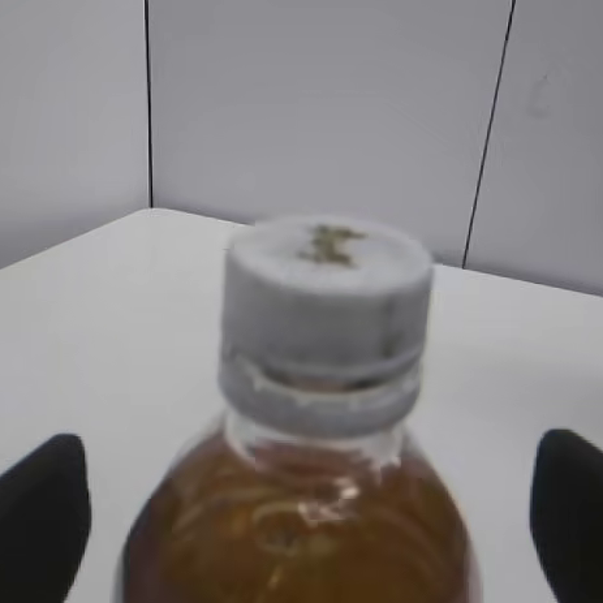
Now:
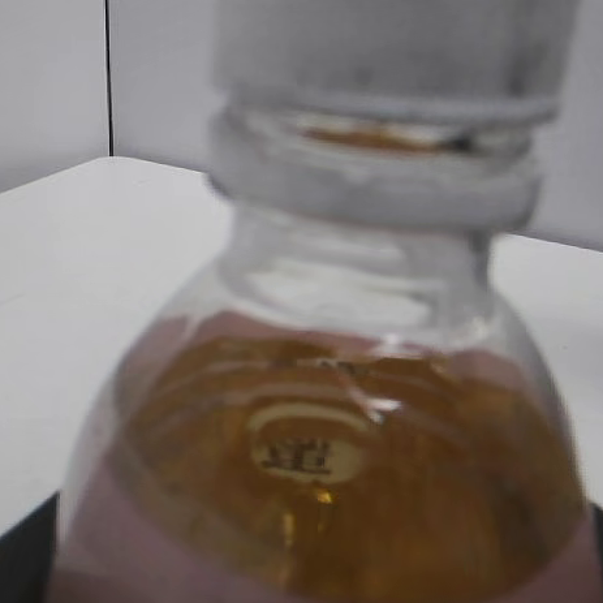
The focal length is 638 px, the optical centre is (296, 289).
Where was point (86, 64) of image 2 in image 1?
[130, 126]
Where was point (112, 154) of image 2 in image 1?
[153, 205]
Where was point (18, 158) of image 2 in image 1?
[68, 213]
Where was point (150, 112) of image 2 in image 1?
[188, 168]
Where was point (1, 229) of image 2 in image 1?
[53, 283]
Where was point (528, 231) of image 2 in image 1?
[545, 279]
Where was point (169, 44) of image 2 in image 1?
[206, 107]
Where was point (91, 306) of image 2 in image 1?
[132, 357]
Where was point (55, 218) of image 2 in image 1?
[100, 270]
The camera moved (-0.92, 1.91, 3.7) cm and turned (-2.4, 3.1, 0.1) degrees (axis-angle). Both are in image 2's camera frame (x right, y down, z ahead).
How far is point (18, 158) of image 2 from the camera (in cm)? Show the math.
In image 1: (68, 213)
Lens distortion: small
With the camera's turn undone = (68, 213) rotated by (2.4, -3.1, -0.1) degrees = (27, 184)
Shift in y = 184 - 158 = 26 px
Pixels from centre = 184 - 289 = -105 px
Depth = (focal length · move down - pixels from centre · move ahead) / shift = (638 · 1.91 - (-105) · 3.7) / 26 = (1218.58 - (-388.5)) / 26 = 1607.08 / 26 = 61.8 cm
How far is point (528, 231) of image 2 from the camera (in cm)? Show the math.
In image 1: (545, 279)
Lens distortion: small
With the camera's turn undone = (545, 279) rotated by (2.4, -3.1, -0.1) degrees = (506, 252)
Shift in x = 506 - 528 = -22 px
Pixels from centre = 506 - 296 = 210 px
Depth = (focal length · move right - pixels from centre · move ahead) / shift = (638 · (-0.92) - 210 · 3.7) / (-22) = (-586.96 - 777) / (-22) = -1363.96 / (-22) = 62.0 cm
